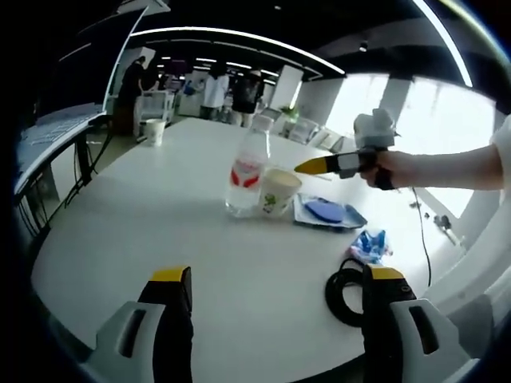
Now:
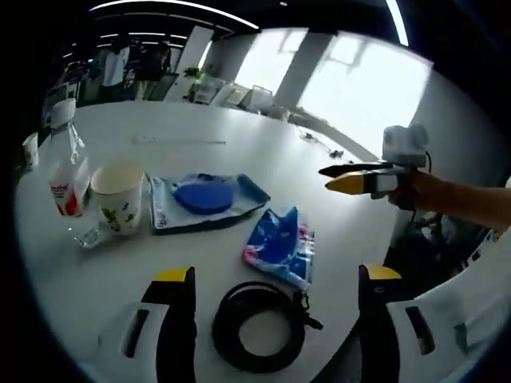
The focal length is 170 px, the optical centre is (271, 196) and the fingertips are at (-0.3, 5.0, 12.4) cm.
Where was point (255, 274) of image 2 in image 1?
[354, 262]
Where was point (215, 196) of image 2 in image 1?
[332, 213]
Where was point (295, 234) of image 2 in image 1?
[382, 246]
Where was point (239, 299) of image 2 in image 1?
[345, 272]
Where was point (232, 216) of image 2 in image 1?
[343, 227]
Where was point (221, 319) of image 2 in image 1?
[333, 281]
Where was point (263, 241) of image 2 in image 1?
[361, 247]
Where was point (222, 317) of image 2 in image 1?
[334, 281]
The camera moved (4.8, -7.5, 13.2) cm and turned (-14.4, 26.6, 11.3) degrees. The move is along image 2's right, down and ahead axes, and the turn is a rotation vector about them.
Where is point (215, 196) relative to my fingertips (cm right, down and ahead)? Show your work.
Match in image 1: (332, 213)
Lens distortion: too large to triangulate
Depth: about 28.8 cm
Right of the camera: about -9.8 cm
Down from the camera: about 0.0 cm
Offset = (right, down, depth) - fingertips = (-9.8, 0.0, 28.8) - (-0.3, 5.0, 12.4) = (-9.5, -5.0, 16.4) cm
Would closing now pinch that exact spot? no
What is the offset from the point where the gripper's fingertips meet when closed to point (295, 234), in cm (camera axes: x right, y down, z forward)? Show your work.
Match in image 1: (382, 246)
Lens distortion: too large to triangulate
Depth: about 26.3 cm
Right of the camera = (x - centre x) * depth / focal length = (295 - 271) * 26.3 / 170 = 3.7 cm
Down from the camera = (y - centre y) * depth / focal length = (234 - 196) * 26.3 / 170 = 5.9 cm
Offset = (right, down, depth) - fingertips = (3.7, 5.9, 26.3) - (-0.3, 5.0, 12.4) = (4.0, 0.9, 13.9) cm
Would closing now pinch that exact spot? no
